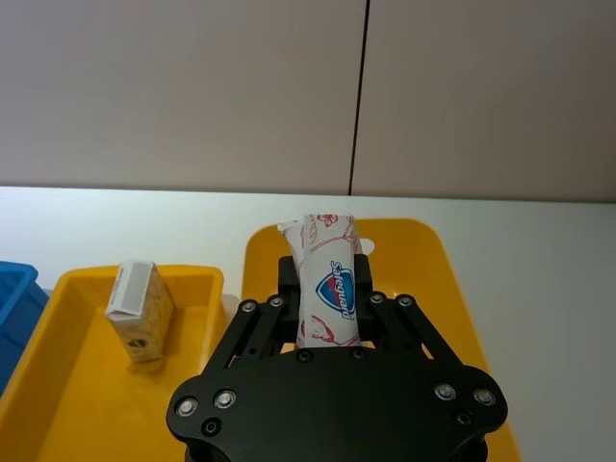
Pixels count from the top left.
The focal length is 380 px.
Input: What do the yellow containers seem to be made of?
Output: Plastic
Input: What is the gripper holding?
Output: A wrapped Safeguard packet
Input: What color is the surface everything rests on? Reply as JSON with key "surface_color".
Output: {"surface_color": "white"}
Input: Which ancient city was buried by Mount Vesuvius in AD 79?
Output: Pompeii was buried when Mount Vesuvius erupted in AD 79.
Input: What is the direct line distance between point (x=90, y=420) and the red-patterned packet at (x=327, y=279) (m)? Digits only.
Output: 0.357
